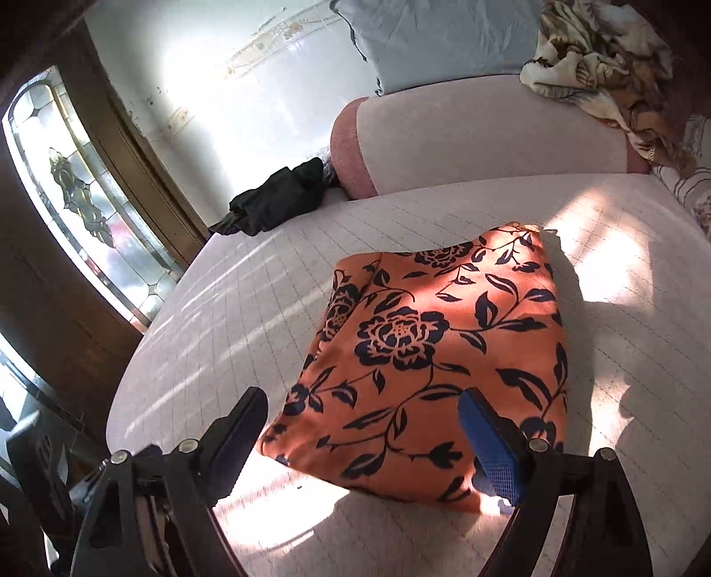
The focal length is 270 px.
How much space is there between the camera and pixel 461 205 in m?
0.423

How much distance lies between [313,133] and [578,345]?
3.129 feet

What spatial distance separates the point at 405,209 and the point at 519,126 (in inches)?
12.43

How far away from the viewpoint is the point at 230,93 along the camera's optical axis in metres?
0.683

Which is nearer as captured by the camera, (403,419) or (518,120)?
(403,419)

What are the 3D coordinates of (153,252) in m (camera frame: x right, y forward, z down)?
(-0.891, 0.913, -0.260)

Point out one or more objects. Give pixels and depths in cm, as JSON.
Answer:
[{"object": "orange floral garment", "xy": [436, 360], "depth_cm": 21.3}]

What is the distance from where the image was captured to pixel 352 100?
673mm

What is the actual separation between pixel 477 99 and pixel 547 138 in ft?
0.540

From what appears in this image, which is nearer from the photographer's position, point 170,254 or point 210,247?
point 210,247

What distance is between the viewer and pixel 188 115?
2.471 ft

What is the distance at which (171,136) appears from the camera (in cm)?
83.4

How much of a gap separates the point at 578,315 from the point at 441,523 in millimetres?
235

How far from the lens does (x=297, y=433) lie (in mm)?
200

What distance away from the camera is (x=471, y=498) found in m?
0.131

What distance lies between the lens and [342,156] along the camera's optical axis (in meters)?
0.575

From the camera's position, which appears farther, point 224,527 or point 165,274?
point 165,274

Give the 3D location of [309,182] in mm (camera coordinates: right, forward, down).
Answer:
(-120, 599, -313)
